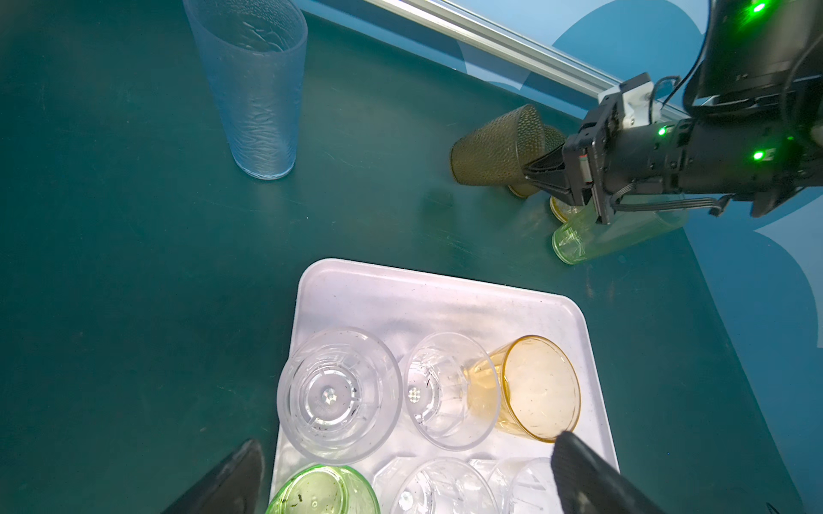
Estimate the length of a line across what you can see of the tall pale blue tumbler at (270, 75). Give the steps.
Actual size ~ 7.9 cm
Endpoints: (212, 94), (304, 65)
Size in pixels = sqrt((304 - 212)**2 + (94 - 65)**2) = 96 px
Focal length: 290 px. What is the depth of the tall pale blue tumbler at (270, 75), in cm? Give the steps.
Distance = focal length * actual size / size in pixels = 290 * 7.9 / 96 = 23.9 cm
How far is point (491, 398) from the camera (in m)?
0.232
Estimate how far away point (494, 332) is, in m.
0.356
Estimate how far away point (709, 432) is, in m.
0.435
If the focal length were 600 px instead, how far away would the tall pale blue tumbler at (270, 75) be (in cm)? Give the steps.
Distance = focal length * actual size / size in pixels = 600 * 7.9 / 96 = 49.4 cm
